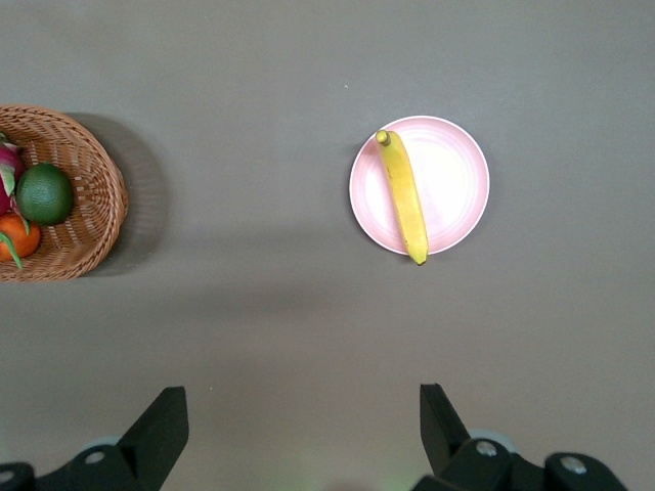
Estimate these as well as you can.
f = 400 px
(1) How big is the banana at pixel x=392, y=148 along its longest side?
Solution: Maybe 18.9 cm.
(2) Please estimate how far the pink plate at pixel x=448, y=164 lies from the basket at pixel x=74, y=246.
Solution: 58.4 cm or so.
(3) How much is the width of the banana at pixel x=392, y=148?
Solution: My estimate is 3.3 cm.
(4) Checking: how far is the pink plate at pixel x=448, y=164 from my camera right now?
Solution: It's about 56.8 cm away.
